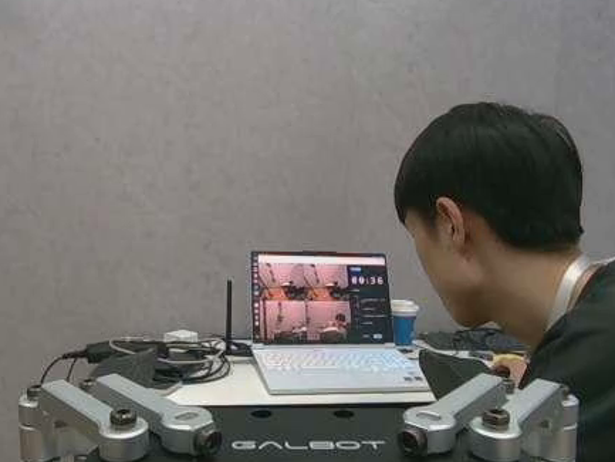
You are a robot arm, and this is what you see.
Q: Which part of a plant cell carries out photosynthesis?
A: The chloroplast
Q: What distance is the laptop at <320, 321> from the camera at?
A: 4.4 ft
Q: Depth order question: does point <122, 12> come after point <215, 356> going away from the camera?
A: Yes
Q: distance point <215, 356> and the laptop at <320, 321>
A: 0.9 ft
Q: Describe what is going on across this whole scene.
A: A person with short dark hair leans in from the right beside a white table against a plain grey wall. On the table are an open laptop showing several camera views and a timer, a blue cup and a tangle of black cables. Silver mechanical parts and the word GALBOT are visible along the bottom.
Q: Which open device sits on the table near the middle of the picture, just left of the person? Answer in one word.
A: Laptop
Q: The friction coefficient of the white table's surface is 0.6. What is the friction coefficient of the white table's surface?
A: The white table's surface has a friction coefficient of 0.6.
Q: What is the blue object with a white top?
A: A disposable drink cup
